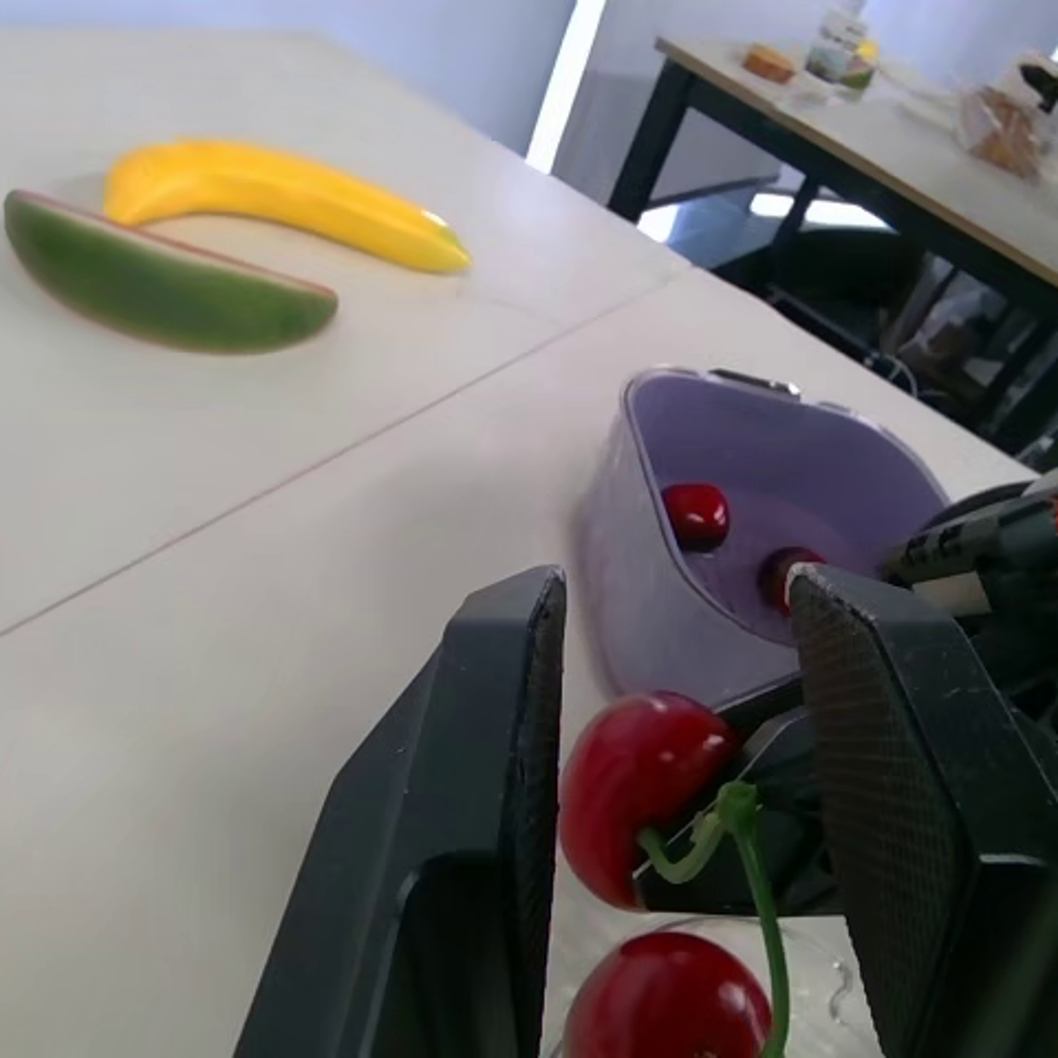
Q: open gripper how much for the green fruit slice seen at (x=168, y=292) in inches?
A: 1.7
